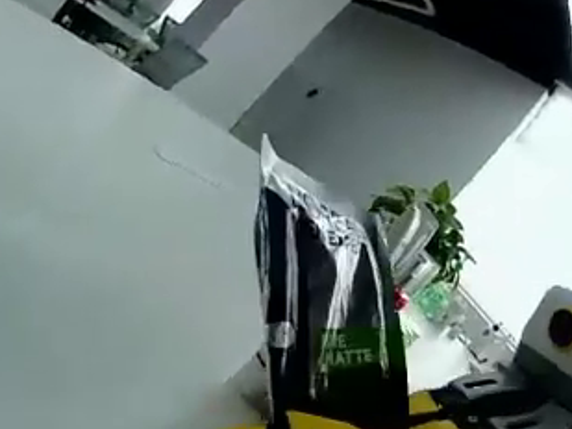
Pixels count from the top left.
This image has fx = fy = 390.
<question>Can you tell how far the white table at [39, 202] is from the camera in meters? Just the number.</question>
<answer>0.267</answer>
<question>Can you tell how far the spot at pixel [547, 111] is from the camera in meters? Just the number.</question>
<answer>2.545</answer>
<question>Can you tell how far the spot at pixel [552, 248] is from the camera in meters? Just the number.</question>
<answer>2.241</answer>
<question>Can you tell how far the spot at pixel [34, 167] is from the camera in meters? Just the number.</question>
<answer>0.296</answer>
